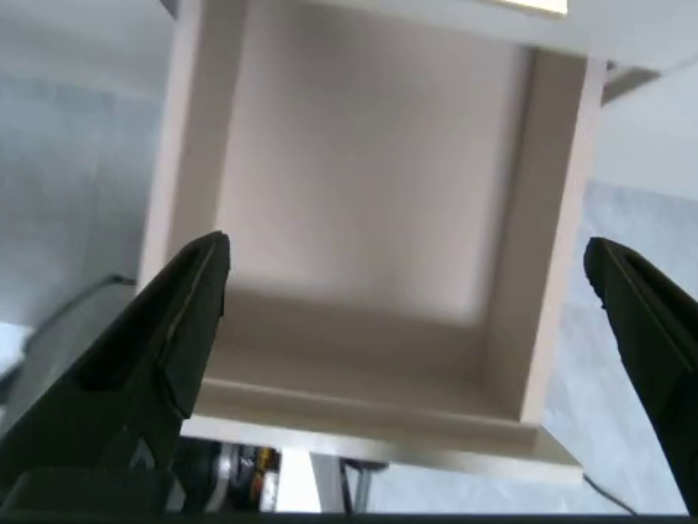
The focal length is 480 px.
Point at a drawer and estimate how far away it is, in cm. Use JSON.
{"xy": [375, 146], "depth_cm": 54.0}
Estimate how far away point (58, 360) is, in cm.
66.2
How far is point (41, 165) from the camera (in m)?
0.850
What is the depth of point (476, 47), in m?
0.520
